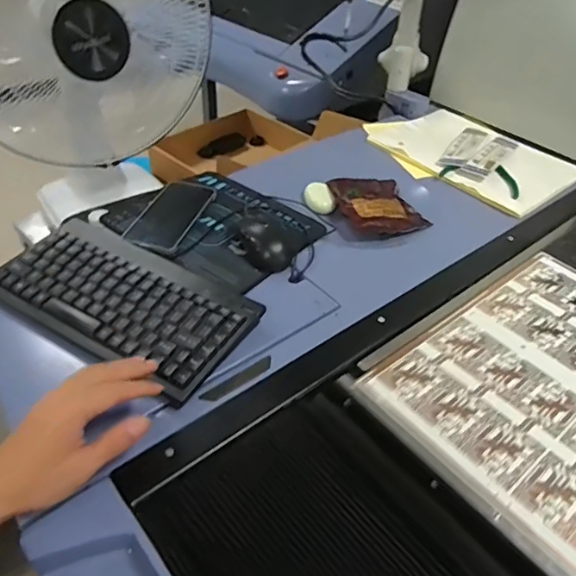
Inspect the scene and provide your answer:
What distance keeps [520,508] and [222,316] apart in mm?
329

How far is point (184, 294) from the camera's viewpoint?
56.0 centimetres

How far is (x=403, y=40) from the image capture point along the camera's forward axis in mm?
1049

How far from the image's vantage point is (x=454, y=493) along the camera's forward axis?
0.438 meters

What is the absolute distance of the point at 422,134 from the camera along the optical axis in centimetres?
95.6

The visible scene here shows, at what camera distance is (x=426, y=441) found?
470mm

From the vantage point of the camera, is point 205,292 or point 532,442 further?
point 205,292

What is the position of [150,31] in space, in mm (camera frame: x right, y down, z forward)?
(-274, -511, 1018)

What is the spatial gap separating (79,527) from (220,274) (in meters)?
0.323

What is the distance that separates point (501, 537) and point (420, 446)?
0.316 ft

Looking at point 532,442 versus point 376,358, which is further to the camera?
point 376,358

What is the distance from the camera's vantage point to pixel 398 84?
1.044 m

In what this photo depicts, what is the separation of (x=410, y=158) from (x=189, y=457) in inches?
26.10

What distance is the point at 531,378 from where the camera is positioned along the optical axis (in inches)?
21.12

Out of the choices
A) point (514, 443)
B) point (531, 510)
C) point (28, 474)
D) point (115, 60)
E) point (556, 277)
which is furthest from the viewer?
point (115, 60)

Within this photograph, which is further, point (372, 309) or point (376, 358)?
point (372, 309)

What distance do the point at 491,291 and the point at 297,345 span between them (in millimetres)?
271

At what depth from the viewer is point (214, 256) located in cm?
66.2

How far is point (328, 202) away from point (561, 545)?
1.830ft

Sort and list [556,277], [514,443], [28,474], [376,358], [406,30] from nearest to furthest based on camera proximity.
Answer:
[28,474]
[514,443]
[376,358]
[556,277]
[406,30]

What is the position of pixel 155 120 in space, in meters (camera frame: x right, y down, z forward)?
(-0.280, -0.354, 1.073)

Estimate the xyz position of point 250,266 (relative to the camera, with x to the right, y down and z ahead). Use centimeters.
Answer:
(-4.8, -2.8, 64.8)

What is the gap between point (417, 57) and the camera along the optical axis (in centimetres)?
104.1
